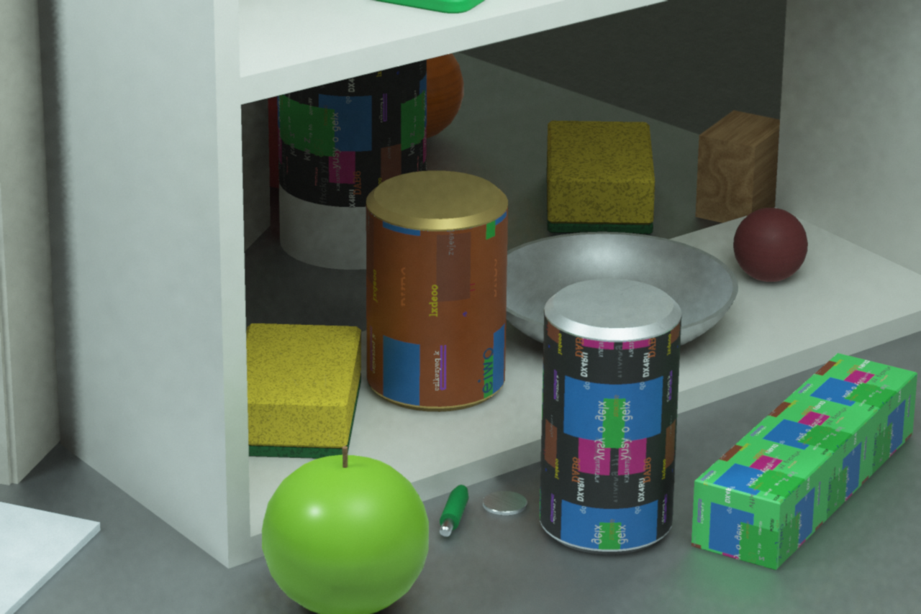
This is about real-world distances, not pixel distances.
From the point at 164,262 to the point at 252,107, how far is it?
0.365 metres

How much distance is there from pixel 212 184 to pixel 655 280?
0.404 metres

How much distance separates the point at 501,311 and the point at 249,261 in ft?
0.852

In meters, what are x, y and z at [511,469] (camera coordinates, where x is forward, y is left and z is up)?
(1.559, -0.026, -0.084)

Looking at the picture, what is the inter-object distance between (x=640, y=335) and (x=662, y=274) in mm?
293

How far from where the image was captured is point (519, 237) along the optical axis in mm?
1836

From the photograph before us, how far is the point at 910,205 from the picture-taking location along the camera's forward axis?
175.1cm

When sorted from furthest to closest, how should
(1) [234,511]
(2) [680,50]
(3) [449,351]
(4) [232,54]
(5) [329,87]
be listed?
(2) [680,50] > (5) [329,87] > (3) [449,351] > (1) [234,511] > (4) [232,54]

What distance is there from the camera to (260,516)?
1.486 m

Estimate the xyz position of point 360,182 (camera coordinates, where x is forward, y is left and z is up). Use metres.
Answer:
(1.767, 0.058, 0.073)

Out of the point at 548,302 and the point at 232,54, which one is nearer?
the point at 232,54

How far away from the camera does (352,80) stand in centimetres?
174.0

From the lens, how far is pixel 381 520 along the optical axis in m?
1.388

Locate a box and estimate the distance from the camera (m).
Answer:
(803, 461), 1.491 m

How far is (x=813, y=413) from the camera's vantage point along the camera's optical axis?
154.0cm

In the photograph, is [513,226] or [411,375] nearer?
[411,375]

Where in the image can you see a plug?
[453,510]

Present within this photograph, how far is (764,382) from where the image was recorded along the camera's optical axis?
5.428 ft

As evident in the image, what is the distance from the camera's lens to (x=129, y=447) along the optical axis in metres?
1.519
